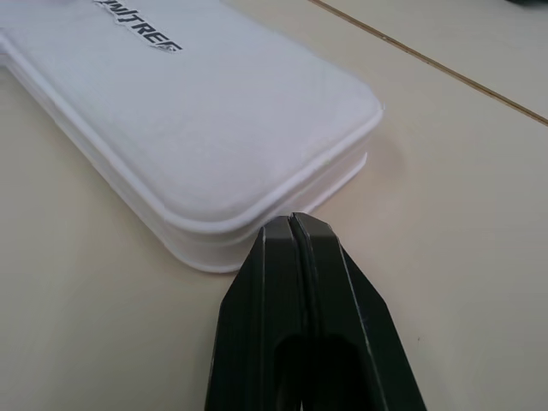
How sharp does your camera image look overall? Somewhat soft and hazy
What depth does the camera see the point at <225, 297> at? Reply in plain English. About 6.5 cm.
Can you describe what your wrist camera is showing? A white case with rounded corners and dark lettering lies on a pale surface, with black gripper fingers in front of it.
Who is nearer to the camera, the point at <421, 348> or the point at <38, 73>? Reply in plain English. Closer: the point at <421, 348>
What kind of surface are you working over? A smooth, pale cream surface
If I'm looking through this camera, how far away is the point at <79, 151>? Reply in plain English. Estimated at 12.6 cm.
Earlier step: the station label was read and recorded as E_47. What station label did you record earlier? E_47
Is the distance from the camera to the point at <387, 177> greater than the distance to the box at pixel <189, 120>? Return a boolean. True
